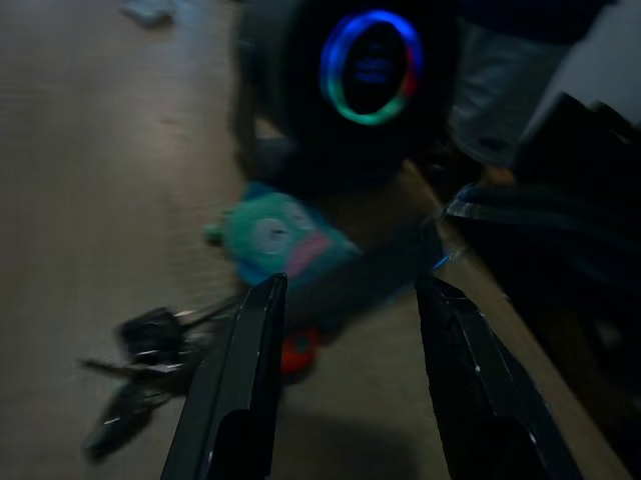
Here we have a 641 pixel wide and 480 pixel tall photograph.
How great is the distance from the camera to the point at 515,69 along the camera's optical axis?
0.886 meters

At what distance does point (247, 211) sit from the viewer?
268 mm

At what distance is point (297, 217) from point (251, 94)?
9.6cm

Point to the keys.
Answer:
[150, 350]

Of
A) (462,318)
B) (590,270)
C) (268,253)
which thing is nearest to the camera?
(462,318)

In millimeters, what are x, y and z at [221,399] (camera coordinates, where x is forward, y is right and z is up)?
(69, -17, -26)

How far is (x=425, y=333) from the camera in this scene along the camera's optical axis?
103mm

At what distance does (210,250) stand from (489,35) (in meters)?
0.869

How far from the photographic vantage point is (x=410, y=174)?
41.6cm

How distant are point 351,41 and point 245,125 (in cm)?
10.3

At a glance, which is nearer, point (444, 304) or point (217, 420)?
point (217, 420)

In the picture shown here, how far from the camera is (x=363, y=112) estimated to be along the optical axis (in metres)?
0.296

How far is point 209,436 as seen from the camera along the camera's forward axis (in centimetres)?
6.4

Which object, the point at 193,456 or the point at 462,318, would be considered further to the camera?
the point at 462,318

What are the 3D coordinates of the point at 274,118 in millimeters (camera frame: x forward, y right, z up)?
(282, -34, 88)

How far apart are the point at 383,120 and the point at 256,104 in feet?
0.312

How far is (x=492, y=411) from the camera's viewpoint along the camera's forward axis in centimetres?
6.6

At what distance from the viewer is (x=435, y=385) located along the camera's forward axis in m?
0.092
